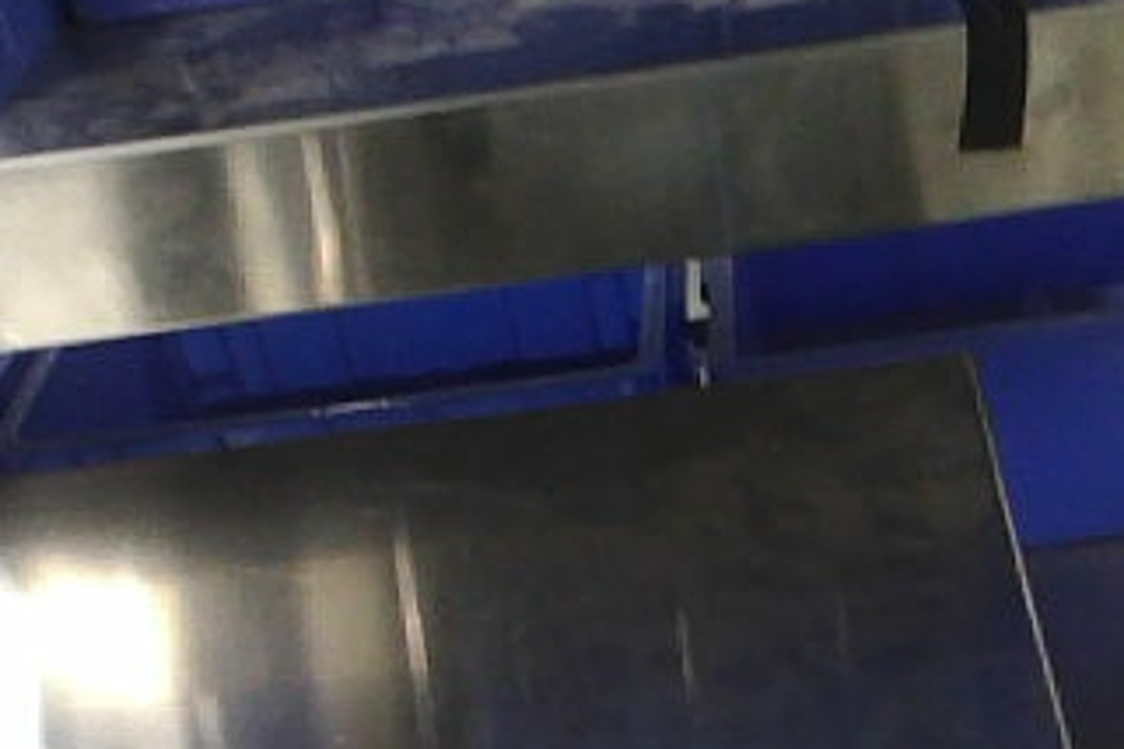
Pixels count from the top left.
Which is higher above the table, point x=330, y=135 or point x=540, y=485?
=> Point x=330, y=135.
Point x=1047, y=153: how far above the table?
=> 64 mm.
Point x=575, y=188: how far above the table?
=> 73 mm.
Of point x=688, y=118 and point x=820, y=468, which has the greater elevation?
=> Point x=688, y=118.
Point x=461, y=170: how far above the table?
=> 84 mm.
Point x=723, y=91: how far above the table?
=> 96 mm.
